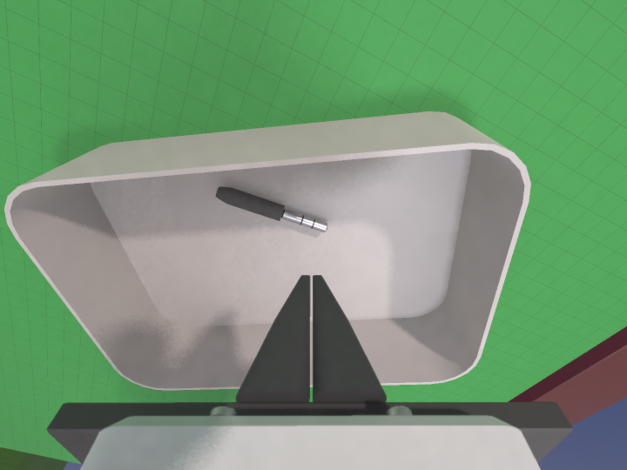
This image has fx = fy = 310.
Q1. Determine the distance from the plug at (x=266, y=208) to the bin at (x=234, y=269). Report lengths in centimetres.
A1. 6.5 centimetres

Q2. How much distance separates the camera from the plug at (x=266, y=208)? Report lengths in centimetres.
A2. 18.5 centimetres

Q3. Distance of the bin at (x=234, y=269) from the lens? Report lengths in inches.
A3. 8.8 inches

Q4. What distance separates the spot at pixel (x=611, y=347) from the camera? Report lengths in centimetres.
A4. 114.0 centimetres

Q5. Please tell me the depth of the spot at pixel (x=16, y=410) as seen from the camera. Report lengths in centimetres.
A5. 35.7 centimetres

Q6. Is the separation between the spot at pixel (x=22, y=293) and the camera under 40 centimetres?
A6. yep

